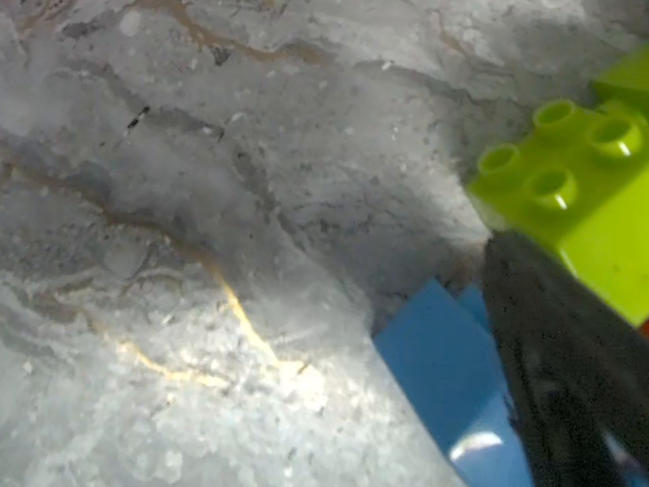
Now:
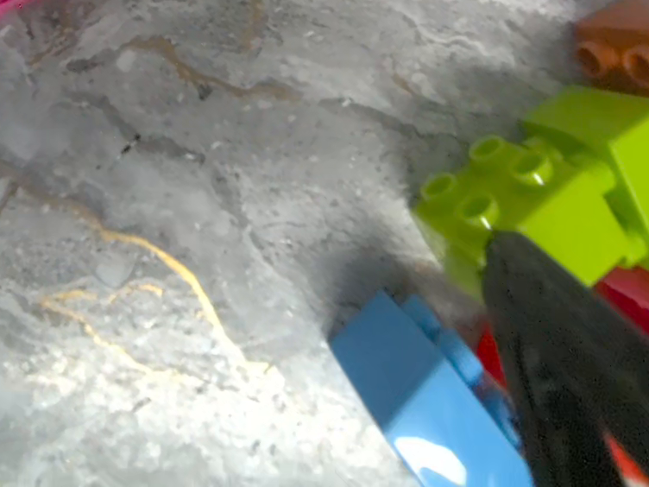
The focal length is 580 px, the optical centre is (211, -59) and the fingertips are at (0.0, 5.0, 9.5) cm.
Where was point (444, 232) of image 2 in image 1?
[506, 212]
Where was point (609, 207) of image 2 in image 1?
out of view
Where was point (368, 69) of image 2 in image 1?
[412, 26]
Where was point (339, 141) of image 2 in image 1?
[379, 109]
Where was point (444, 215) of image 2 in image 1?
[507, 193]
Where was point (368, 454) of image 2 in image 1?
[420, 463]
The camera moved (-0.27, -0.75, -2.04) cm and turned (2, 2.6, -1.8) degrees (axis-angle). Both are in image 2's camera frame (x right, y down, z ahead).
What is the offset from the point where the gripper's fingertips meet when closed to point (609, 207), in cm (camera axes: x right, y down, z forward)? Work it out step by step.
In image 1: out of view, so can't triangulate
Depth by eye ≈ 12.8 cm
Right of the camera ≈ 8.8 cm
Down from the camera ≈ 5.5 cm
Offset = (right, down, depth) − fingertips = (8.8, 5.5, 12.8) − (0.0, 5.0, 9.5) = (8.8, 0.5, 3.3) cm
Between the fingers? no
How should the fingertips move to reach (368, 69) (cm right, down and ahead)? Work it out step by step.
In image 1: (412, 26)
Lens distortion: small, but non-square pixels can throw off triangulation
Depth by eye ≈ 15.6 cm
Right of the camera ≈ 4.2 cm
Down from the camera ≈ 3.2 cm
Offset = (right, down, depth) − fingertips = (4.2, 3.2, 15.6) − (0.0, 5.0, 9.5) = (4.2, -1.8, 6.1) cm
Between the fingers? no
